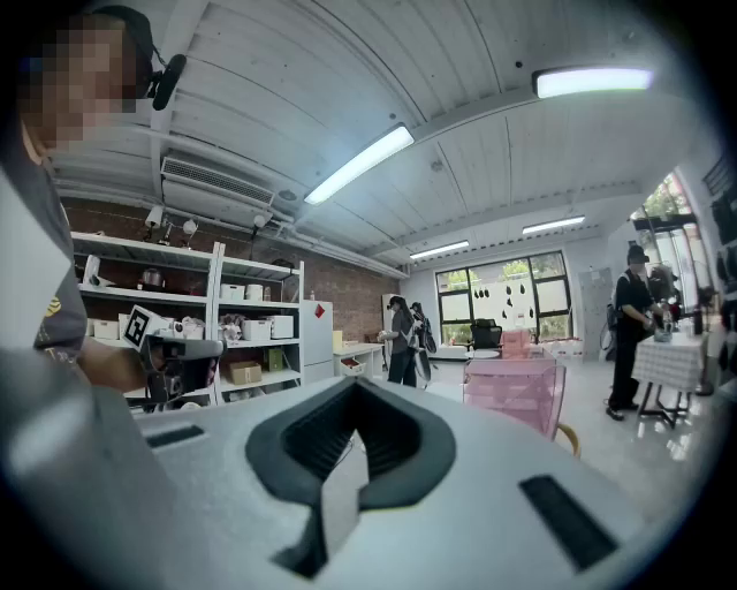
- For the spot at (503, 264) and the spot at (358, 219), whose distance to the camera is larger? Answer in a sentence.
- Between the spot at (358, 219) and the spot at (503, 264), the one that lies farther from the camera is the spot at (503, 264).
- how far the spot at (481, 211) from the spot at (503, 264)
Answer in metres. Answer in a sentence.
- From the spot at (481, 211) to the spot at (503, 264) it is 2.45 meters.
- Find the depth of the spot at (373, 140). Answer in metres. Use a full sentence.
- The camera's distance to the spot at (373, 140) comes out to 1.09 meters.
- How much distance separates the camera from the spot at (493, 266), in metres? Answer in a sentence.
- The distance between the lens and the spot at (493, 266) is 4.15 meters.
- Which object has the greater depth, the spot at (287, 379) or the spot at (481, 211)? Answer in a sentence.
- Checking the spot at (287, 379) against the spot at (481, 211), the farther from the camera turns out to be the spot at (481, 211).
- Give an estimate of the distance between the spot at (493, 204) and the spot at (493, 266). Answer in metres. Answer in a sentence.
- Measured in 3D, the distance from the spot at (493, 204) to the spot at (493, 266) is 2.54 meters.
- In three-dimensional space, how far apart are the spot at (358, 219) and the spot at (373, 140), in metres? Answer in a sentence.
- The distance from the spot at (358, 219) to the spot at (373, 140) is 1.78 meters.
